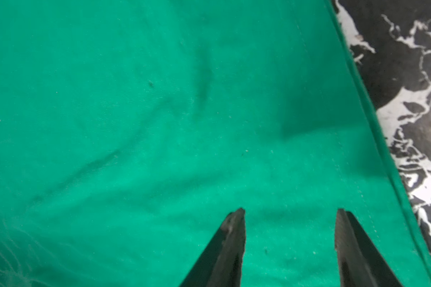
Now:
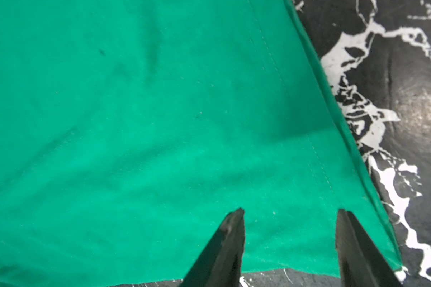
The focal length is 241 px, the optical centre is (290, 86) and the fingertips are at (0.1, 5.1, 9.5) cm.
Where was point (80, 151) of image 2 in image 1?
[122, 173]
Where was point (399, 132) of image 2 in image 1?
out of view
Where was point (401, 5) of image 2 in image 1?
out of view
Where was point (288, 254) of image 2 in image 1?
out of view
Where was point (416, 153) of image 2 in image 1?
out of view
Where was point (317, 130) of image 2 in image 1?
[367, 179]
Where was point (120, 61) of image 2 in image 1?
[168, 94]
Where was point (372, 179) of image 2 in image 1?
[421, 231]
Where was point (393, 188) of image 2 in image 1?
out of view
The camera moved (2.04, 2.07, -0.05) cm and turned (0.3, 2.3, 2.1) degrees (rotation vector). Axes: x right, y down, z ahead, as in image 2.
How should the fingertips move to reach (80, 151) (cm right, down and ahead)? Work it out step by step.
Match in image 1: (122, 173)
Lens distortion: small
With the camera's turn undone = (122, 173) rotated by (-0.3, -2.3, -2.1) degrees = (110, 183)
Shift in y = 183 − 151 = 32 px
Pixels from centre = 183 − 86 = 97 px
Depth = (focal length × move down − pixels from centre × move ahead) ÷ shift = (241 × 2.07 − 97 × (-0.05)) ÷ 32 = (498.87 − (-4.85)) ÷ 32 = 503.72 ÷ 32 = 15.7 cm
Right of the camera ≈ -13.7 cm
Down from the camera ≈ 3.9 cm
From the fingertips = (right, down, depth) − fingertips = (-13.7, 3.9, 15.7) − (0.1, 5.1, 9.5) = (-13.8, -1.2, 6.2) cm
Is that point where the fingertips would close? no
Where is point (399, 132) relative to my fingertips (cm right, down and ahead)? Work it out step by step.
Match in image 1: out of view, so can't triangulate
Depth by eye ≈ 10.9 cm
Right of the camera ≈ 4.9 cm
Down from the camera ≈ 1.9 cm
From the fingertips = (right, down, depth) − fingertips = (4.9, 1.9, 10.9) − (0.1, 5.1, 9.5) = (4.8, -3.2, 1.4) cm
Is that point where the fingertips would close? no
